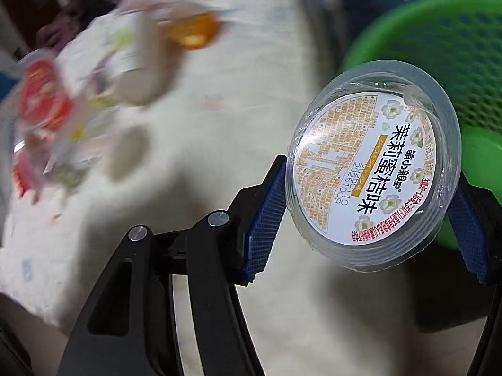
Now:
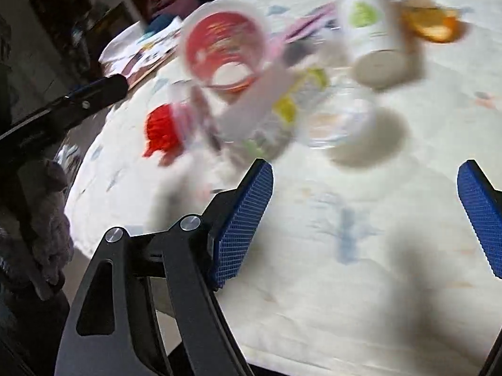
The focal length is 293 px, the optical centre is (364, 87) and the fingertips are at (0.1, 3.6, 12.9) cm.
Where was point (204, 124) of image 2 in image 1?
[43, 160]
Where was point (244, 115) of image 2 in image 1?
[57, 148]
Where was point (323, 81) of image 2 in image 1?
[108, 106]
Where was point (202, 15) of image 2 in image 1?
[24, 66]
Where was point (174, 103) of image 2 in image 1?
[19, 149]
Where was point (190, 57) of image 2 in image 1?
[23, 105]
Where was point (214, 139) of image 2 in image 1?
[45, 174]
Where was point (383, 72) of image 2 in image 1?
[140, 91]
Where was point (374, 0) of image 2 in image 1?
[133, 23]
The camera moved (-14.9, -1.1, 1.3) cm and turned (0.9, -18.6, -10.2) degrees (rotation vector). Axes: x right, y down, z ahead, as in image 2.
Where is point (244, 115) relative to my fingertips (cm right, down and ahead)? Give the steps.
In image 1: (57, 148)
Lens distortion: too large to triangulate
Depth ≈ 24.9 cm
Right of the camera ≈ -10.9 cm
Down from the camera ≈ 2.6 cm
Offset = (right, down, depth) - fingertips = (-10.9, 2.6, 24.9) - (0.1, 3.6, 12.9) = (-11.0, -1.0, 12.0) cm
Would closing now pinch that exact spot? no
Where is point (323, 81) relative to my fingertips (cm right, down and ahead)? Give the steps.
In image 1: (108, 106)
Lens distortion: too large to triangulate
Depth ≈ 29.0 cm
Right of the camera = (x - centre x) × depth / focal length = (323 - 364) × 29.0 / 293 = -4.1 cm
Down from the camera = (y - centre y) × depth / focal length = (81 - 87) × 29.0 / 293 = -0.6 cm
Offset = (right, down, depth) - fingertips = (-4.1, -0.6, 29.0) - (0.1, 3.6, 12.9) = (-4.2, -4.2, 16.1) cm
Would closing now pinch that exact spot? no
